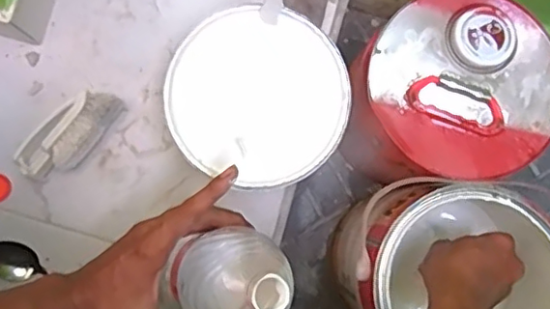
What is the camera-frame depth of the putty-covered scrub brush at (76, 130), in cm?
64.3
